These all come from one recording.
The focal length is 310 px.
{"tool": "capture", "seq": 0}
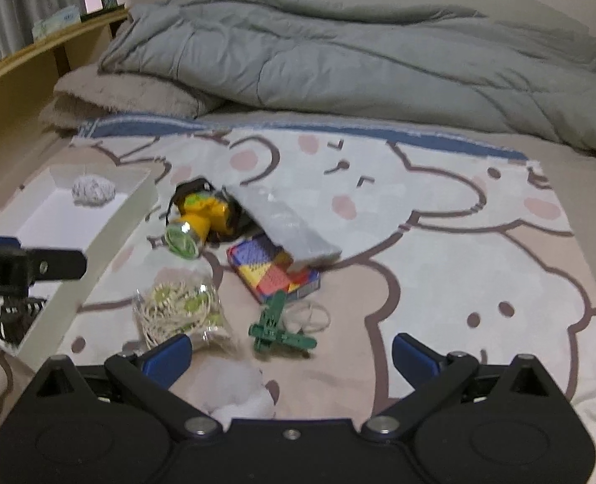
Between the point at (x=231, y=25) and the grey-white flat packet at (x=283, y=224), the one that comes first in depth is the grey-white flat packet at (x=283, y=224).
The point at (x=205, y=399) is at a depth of 21.7 centimetres.
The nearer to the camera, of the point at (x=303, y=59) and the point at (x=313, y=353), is the point at (x=313, y=353).
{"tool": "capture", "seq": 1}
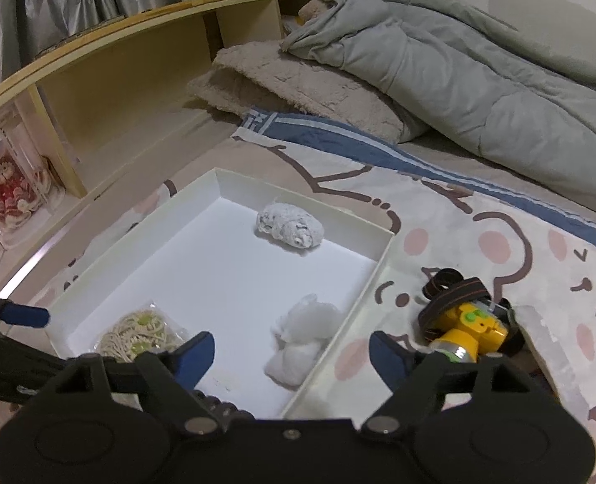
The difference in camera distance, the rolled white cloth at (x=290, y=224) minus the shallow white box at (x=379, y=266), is 5.6 centimetres.
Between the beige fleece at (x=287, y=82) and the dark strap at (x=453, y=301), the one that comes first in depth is the dark strap.
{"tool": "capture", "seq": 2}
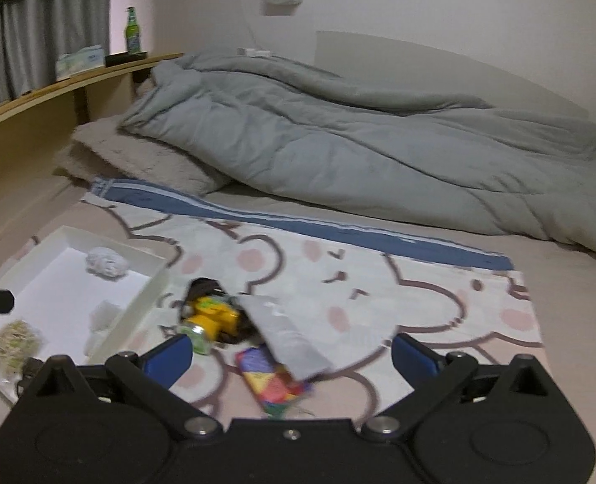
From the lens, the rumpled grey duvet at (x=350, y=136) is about 71.1 centimetres away.
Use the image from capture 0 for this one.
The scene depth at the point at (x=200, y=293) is 27.1 centimetres.
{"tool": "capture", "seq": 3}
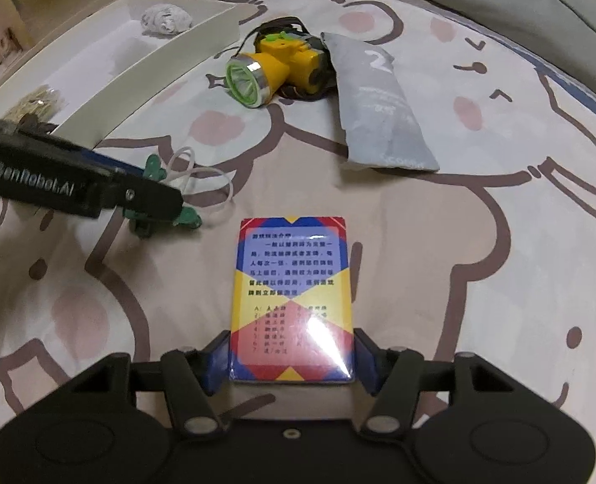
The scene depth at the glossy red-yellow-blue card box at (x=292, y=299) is 13.8 centimetres.
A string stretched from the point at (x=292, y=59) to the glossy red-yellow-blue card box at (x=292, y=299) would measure 20.2 centimetres.
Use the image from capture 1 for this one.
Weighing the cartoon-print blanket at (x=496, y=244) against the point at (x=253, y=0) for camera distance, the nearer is the cartoon-print blanket at (x=496, y=244).
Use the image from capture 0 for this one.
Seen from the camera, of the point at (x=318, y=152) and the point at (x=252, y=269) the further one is the point at (x=318, y=152).
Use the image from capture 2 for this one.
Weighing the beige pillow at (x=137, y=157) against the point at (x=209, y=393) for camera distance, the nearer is the point at (x=209, y=393).
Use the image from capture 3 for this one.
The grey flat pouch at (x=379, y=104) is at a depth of 19.2 centimetres.
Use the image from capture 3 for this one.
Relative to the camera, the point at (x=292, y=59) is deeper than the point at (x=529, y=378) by 9.7 centimetres.
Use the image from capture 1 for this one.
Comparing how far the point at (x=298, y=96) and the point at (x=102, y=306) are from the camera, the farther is the point at (x=298, y=96).
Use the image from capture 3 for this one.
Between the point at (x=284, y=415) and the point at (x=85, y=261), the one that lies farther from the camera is the point at (x=85, y=261).
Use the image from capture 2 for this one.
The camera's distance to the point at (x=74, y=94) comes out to 84.3 centimetres.
